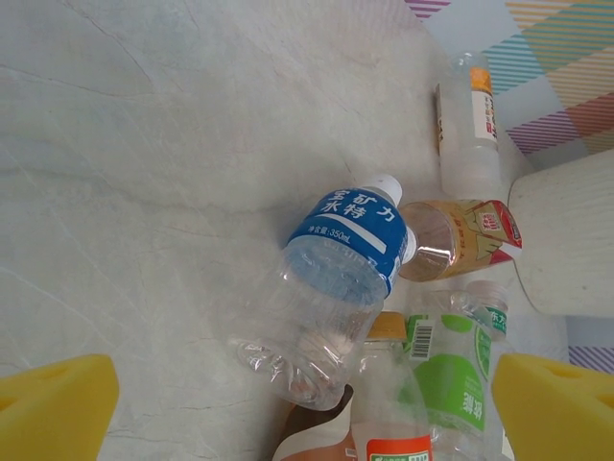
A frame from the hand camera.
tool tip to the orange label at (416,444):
160 mm
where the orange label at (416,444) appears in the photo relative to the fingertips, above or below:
below
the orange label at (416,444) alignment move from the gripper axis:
right by 65 mm and down by 129 mm
